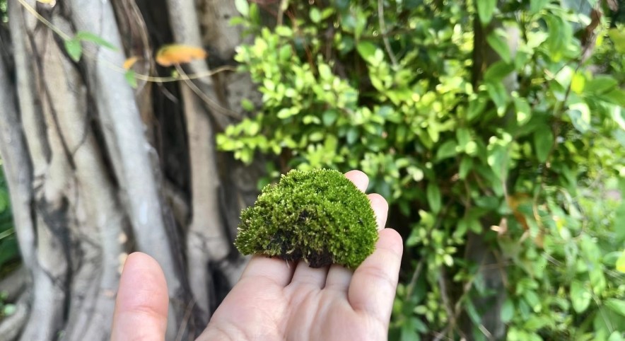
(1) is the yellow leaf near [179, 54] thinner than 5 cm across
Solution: Yep.
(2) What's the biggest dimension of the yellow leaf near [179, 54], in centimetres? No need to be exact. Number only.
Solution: 5
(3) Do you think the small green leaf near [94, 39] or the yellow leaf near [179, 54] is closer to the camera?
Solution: small green leaf
